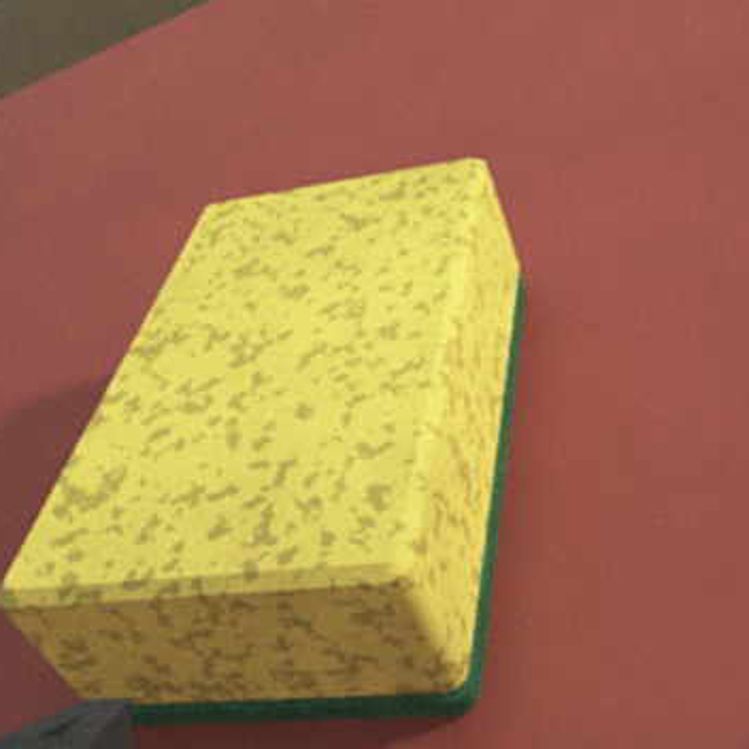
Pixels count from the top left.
Input: Quick sanity check: is the sponge closer than 3 centimeters to the end effector tips?
Output: No
Input: How far apart are the fingertips and the surface at [384, 371]?
Output: Around 7.9 centimeters to the surface at [384, 371].
Input: How much approach distance remains between the fingertips and the surface at [739, 518]?
Output: Roughly 7.5 centimeters ahead of the tips.
Input: Should the hand be moved left or right to match up with the surface at [739, 518]?
Output: Easy: right.
Input: If I wanted my jaws lined up with the surface at [196, 322], how far would I slide sideways?
Output: It comes to 5.3 centimeters left.
Input: Up or down from the gripper's aim in the wrist cam: how far to the surface at [196, 322]?
Output: The surface at [196, 322] is 2.5 centimeters up.
Input: Would a 5.1 centimeters advance of the TCP along its approach vector fall short of the surface at [196, 322]?
Output: Yes
